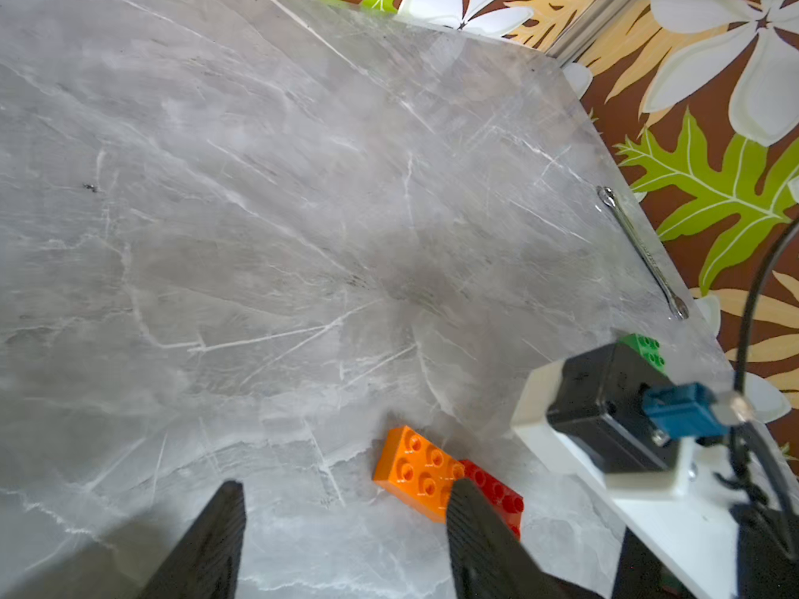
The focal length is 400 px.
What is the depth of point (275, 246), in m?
0.270
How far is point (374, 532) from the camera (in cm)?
22.8
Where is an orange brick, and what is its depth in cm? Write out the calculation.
Location: (417, 473)
Opposite edges: (401, 499), (436, 448)
Size in the image = √((436 - 401)² + (499 - 448)²) = 62 px
Real size ≈ 3.4 cm
Depth = focal length · real size / size in the image = 400 · 3.4 / 62 = 21.9 cm
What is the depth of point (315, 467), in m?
0.227
